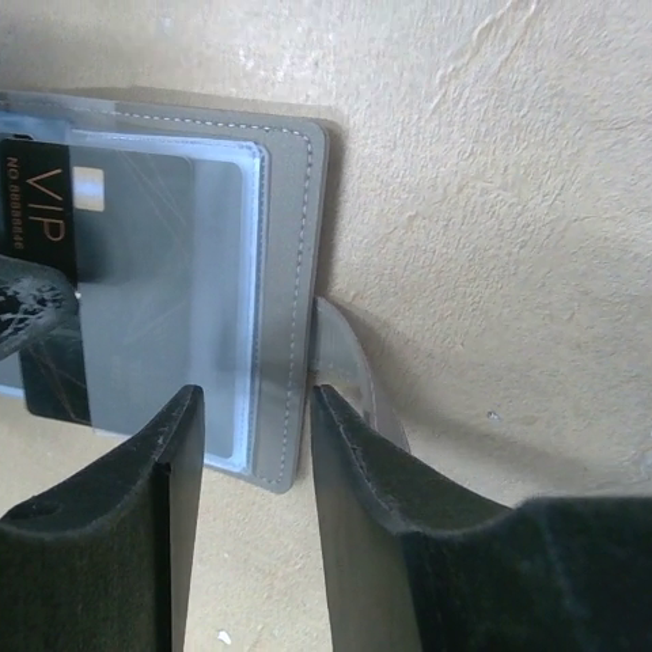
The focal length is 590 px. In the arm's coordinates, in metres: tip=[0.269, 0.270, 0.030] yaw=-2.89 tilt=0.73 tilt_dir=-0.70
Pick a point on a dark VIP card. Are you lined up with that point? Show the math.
Dark VIP card: at (33, 162)
Where the gripper would land if lowered vertically: (274, 381)
Gap right in the picture ≈ -0.067 m
Gap up in the picture ≈ 0.056 m
Picture right, in the arm's axes = (cos(yaw), sin(yaw)) = (cos(-2.89), sin(-2.89)) = (-0.969, -0.249)
Picture up, in the arm's axes = (-sin(yaw), cos(yaw)) = (0.249, -0.969)
Move = gap right × picture right + gap up × picture up = -0.067 × (-0.969, -0.249) + 0.056 × (0.249, -0.969) = (0.079, -0.038) m
New position = tip + move = (0.269, 0.270) + (0.079, -0.038) = (0.348, 0.232) m
Length of the move = √(0.079² + (-0.038)²) = 0.088 m
Lined up (within 0.02 m)? 0.088 ≥ 0.02, so no
